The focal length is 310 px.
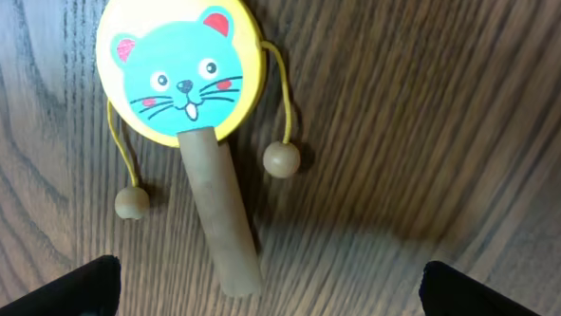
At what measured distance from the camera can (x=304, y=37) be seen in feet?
0.299

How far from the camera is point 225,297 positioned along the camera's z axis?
0.129 meters

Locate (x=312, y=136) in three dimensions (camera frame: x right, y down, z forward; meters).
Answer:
(0.010, -0.007, 0.101)

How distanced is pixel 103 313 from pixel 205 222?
0.037 m

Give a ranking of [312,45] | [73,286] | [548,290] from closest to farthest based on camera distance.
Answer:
[73,286]
[312,45]
[548,290]

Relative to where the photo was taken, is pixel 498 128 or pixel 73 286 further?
pixel 498 128

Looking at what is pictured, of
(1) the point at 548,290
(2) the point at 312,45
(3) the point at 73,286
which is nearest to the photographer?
(3) the point at 73,286

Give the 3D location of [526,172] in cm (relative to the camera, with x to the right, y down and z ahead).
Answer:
(7.9, 0.5, 10.0)

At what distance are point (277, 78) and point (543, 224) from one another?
10.2 centimetres

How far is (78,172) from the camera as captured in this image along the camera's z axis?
0.372 feet

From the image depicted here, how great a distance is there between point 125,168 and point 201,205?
0.037 m

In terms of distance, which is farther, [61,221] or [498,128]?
[61,221]

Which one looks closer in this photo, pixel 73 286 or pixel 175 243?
pixel 73 286

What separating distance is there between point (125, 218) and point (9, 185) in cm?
5.4

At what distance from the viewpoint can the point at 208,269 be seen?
12.4 cm

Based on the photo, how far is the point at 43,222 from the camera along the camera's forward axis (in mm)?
123

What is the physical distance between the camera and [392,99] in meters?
0.095

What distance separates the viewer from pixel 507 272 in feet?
0.371

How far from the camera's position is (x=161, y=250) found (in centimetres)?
12.3

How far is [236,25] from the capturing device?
0.271 feet

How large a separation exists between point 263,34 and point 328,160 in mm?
45

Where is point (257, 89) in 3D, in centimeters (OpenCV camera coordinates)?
(-0.7, -1.9, 8.8)

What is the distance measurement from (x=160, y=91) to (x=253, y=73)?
28mm
